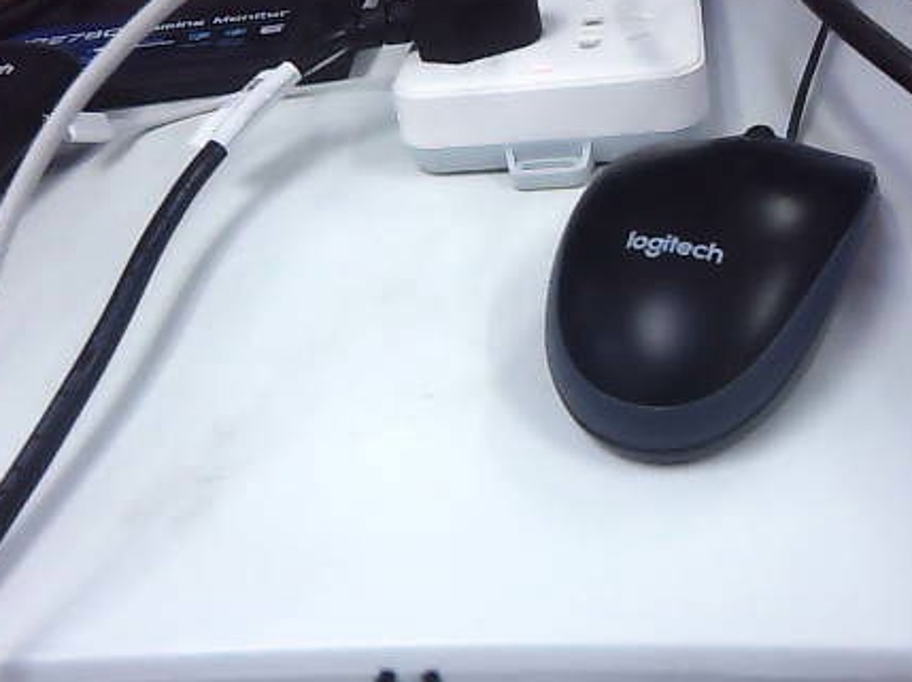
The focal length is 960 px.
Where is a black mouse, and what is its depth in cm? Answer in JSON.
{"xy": [704, 258], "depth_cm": 18.7}
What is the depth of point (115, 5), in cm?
40.4
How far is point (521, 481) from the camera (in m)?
0.193
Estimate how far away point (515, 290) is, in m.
0.242
